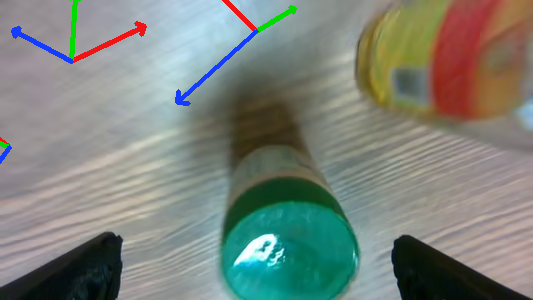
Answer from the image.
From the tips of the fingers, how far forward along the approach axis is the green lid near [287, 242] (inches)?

0.7 inches

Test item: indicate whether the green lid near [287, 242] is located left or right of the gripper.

Right

